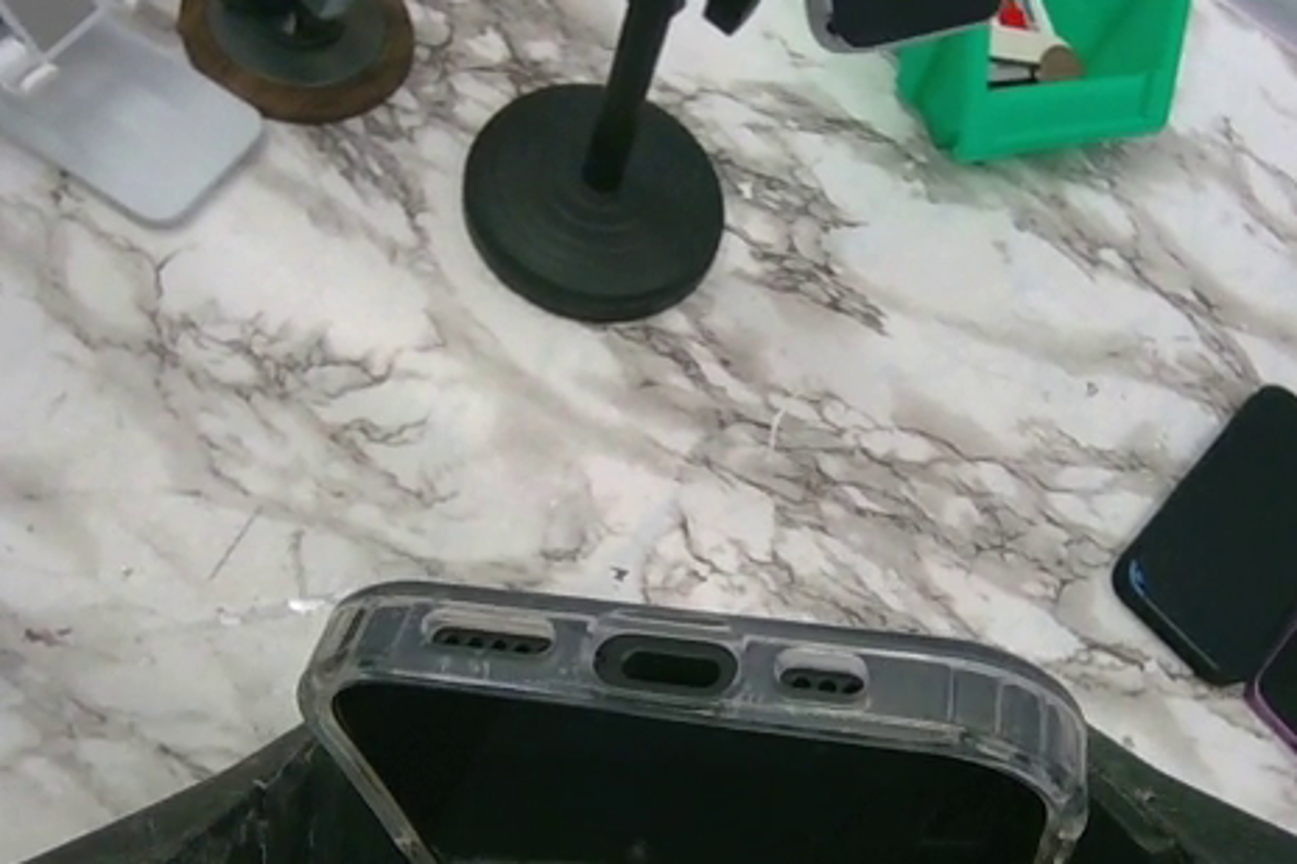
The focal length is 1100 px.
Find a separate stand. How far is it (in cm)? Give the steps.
Pixel: (258, 29)
Opposite edges: (183, 6), (403, 6)
Size in pixels = 403 - 183 = 220 px
True size: about 8.9 cm
Depth = focal length * true size / size in pixels = 1100 * 8.9 / 220 = 44.5 cm
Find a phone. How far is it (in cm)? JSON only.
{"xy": [1228, 560], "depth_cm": 49.3}
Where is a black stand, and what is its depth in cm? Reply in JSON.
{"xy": [593, 191], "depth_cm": 45.6}
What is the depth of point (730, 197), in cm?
49.8
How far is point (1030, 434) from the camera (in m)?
0.498
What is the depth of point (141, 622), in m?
0.380
